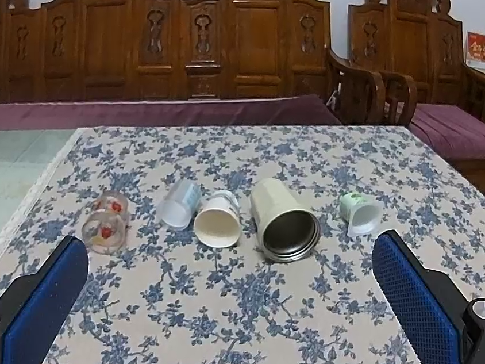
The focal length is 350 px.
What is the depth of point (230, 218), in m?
0.52
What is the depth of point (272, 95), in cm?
163.0
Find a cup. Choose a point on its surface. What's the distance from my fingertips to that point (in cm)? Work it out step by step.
Where the fingertips would meet: at (231, 229), depth: about 13.1 cm
Cup: at (218, 227), depth: about 52.8 cm
Forward = object depth - fingertip depth = 52.8 - 13.1 = 39.7 cm
Right of the fingertips: about -2.1 cm
Down from the fingertips: about 10.3 cm
Total distance = sqrt(forward^2 + right^2 + down^2) = sqrt(39.7^2 + (-2.1)^2 + 10.3^2) = 41.1 cm
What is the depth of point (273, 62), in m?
1.61
